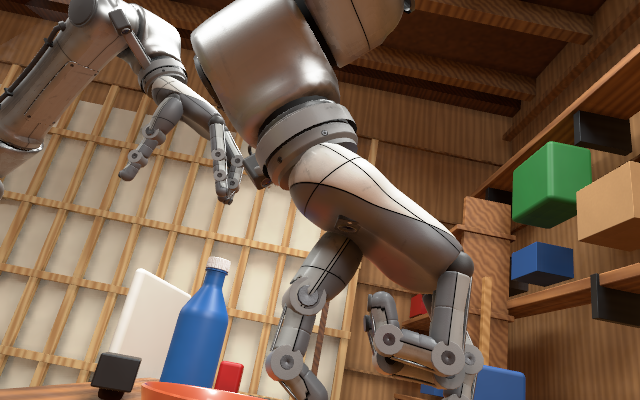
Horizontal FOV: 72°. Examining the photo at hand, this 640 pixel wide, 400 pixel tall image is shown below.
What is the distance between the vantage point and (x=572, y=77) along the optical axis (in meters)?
2.41

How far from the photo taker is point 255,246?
2.56 metres

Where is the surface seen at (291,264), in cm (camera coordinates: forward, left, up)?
(262.1, 16.9, -38.2)

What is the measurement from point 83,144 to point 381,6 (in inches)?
115.65

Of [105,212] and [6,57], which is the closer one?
[105,212]

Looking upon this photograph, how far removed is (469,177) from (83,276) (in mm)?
2487

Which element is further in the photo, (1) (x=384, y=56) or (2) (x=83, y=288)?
(1) (x=384, y=56)

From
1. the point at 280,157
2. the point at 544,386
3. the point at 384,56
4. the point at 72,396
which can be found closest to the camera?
the point at 280,157

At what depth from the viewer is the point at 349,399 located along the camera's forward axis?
8.143 feet

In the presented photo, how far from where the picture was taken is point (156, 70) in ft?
1.92

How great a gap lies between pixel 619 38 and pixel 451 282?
2553 millimetres

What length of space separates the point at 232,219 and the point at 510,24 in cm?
194.2

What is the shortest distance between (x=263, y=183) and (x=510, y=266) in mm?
1998

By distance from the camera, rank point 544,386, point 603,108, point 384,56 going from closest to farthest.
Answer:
point 603,108
point 544,386
point 384,56

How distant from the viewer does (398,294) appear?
2.72 meters

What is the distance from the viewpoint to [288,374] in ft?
0.77

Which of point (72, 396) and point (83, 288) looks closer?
point (72, 396)

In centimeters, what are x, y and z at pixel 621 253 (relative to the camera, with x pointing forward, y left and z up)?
(187.3, -127.7, -22.7)

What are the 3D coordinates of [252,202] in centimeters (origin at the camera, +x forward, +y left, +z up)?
(273.6, 41.8, -1.5)

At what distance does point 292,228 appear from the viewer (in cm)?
265.0

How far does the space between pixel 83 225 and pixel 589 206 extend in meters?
2.54

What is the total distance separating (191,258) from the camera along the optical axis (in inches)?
101.56

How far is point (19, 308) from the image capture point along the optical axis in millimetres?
2337
